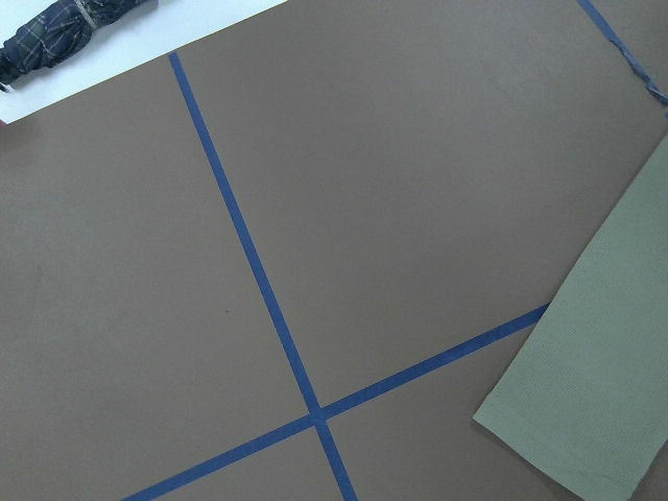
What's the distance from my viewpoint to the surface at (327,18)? 50.7 centimeters
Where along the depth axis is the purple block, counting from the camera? not in this picture
